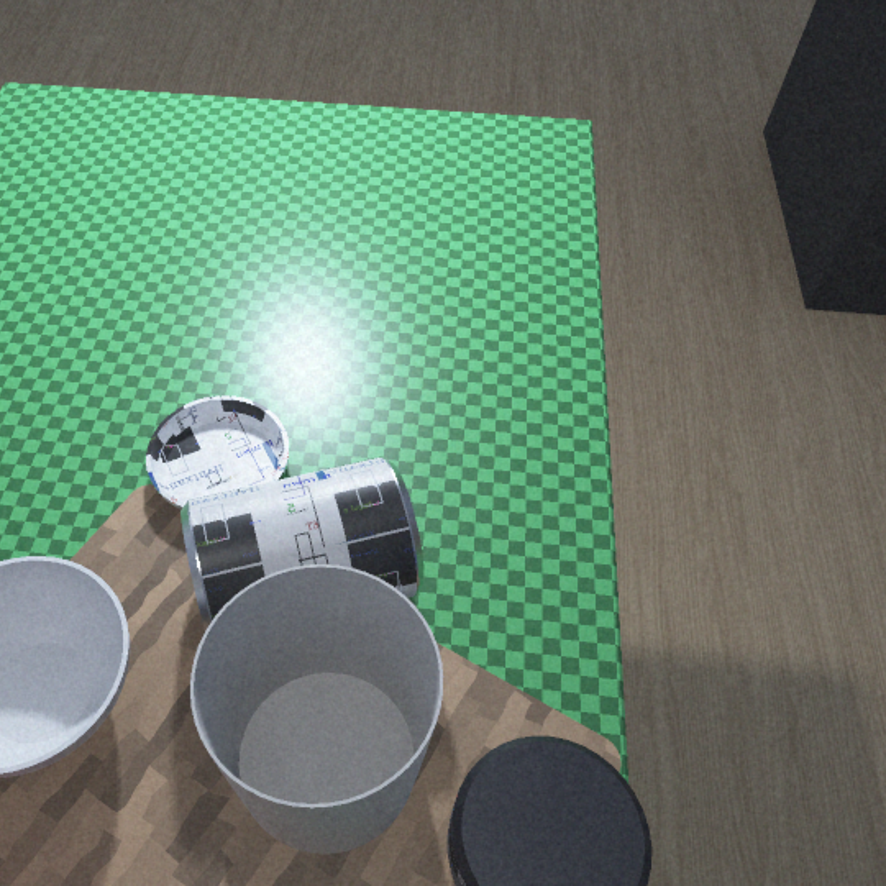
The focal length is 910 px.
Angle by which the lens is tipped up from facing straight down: 37°
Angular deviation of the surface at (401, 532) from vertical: 56°
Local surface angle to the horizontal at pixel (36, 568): 77°
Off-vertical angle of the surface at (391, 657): 4°
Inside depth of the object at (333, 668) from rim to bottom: 10.0 cm
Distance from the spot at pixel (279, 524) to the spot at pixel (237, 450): 12.4 cm
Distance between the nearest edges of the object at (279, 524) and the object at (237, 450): 1.5 cm
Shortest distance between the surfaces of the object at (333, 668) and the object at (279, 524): 1.2 cm
